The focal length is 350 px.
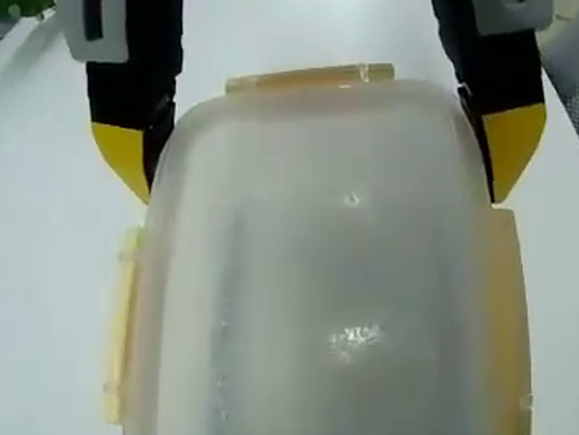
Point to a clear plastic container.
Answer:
(327, 337)

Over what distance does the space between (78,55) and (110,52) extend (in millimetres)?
13

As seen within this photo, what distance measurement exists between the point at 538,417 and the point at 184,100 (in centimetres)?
29.3

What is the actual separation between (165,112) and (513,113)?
111 mm

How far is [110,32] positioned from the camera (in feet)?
0.27

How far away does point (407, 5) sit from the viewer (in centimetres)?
25.4

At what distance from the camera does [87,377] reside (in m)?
0.17

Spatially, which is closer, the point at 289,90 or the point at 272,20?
the point at 289,90

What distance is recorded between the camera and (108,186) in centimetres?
22.8

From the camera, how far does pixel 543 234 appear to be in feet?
0.48

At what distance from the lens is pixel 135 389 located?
86 mm

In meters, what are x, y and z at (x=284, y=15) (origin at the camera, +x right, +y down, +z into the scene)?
(-0.009, -0.181, 0.276)

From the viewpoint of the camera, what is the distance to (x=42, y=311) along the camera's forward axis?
0.20m

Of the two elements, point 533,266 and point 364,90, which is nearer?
point 364,90

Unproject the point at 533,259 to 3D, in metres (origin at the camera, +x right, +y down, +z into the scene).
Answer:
(0.119, 0.015, 0.141)

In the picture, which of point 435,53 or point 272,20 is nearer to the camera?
point 435,53

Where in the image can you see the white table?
(4, 321)

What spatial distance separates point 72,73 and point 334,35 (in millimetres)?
322

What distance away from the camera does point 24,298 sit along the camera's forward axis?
0.21 m
